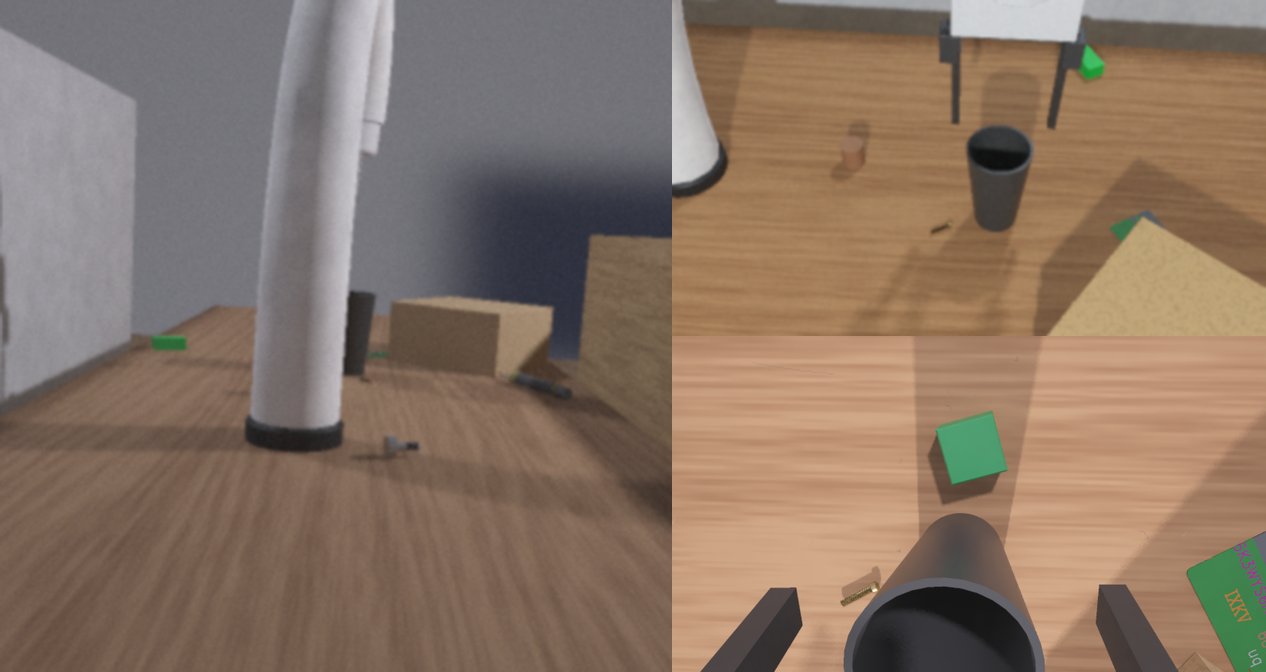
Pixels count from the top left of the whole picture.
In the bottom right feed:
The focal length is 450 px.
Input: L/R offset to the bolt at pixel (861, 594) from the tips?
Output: About 5.7 centimeters left, I think.
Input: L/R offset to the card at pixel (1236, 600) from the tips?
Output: About 15.6 centimeters right, I think.
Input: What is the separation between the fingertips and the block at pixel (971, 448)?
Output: It measures 9.5 centimeters.
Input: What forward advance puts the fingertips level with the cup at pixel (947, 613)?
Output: Estimated 8.3 centimeters.
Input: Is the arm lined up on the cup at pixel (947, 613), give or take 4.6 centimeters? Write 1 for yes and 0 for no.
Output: 0
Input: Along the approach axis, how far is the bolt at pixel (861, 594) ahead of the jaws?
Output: 10.8 centimeters or so.
